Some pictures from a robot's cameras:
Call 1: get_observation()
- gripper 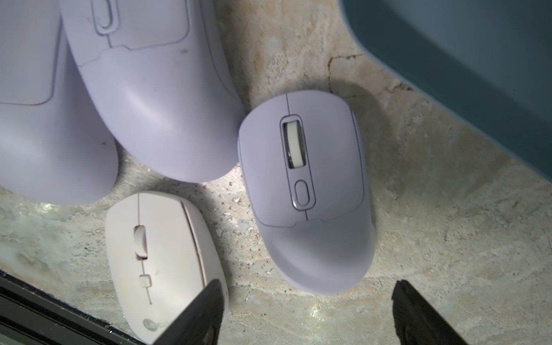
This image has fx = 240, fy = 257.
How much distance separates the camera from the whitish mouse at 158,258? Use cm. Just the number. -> 13.8
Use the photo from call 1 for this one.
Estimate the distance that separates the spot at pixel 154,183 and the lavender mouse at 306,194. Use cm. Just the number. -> 9.9
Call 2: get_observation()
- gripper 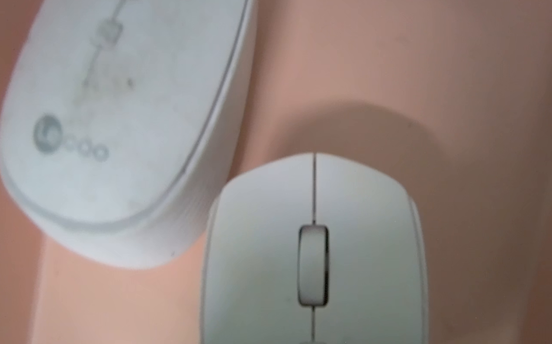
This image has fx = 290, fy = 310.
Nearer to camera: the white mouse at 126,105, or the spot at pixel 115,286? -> white mouse at 126,105
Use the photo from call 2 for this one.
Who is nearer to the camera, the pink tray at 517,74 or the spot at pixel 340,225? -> spot at pixel 340,225
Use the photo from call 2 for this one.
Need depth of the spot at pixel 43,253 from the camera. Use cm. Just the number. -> 11.5
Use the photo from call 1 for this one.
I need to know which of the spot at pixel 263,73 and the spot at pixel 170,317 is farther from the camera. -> spot at pixel 170,317
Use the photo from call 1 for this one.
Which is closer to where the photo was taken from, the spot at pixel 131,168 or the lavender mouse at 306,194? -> lavender mouse at 306,194
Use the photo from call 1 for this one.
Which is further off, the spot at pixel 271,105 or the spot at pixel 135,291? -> spot at pixel 135,291
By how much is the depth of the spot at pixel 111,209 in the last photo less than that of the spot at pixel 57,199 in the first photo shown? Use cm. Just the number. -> 6.6
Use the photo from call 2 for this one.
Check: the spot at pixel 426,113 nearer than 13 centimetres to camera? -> Yes.
